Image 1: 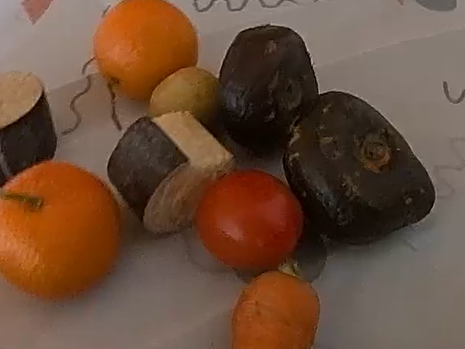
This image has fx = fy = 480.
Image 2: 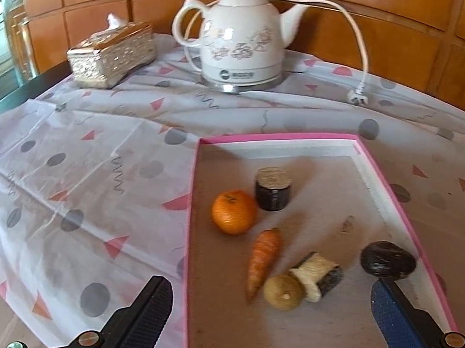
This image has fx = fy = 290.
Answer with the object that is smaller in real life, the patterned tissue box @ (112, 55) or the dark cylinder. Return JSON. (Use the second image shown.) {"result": "dark cylinder"}
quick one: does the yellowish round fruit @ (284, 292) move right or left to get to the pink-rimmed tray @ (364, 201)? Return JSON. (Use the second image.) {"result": "right"}
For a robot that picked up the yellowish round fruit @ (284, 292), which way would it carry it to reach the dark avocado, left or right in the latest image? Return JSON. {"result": "right"}
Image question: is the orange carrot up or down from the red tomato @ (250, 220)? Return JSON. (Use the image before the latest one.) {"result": "down"}
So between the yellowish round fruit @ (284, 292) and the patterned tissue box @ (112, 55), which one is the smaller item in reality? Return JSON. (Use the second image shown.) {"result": "yellowish round fruit"}
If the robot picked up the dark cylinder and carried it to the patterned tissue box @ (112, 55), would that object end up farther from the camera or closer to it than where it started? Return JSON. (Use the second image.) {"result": "farther"}
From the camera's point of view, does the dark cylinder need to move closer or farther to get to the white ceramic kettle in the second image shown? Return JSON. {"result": "farther"}
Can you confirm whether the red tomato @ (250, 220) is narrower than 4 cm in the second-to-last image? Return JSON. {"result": true}
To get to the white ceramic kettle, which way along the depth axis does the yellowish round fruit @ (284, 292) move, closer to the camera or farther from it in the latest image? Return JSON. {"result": "farther"}
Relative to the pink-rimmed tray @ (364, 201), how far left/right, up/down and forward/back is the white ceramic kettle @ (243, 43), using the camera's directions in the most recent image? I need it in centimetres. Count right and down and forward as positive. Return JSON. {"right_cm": -14.3, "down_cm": -24.7, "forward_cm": 10.8}
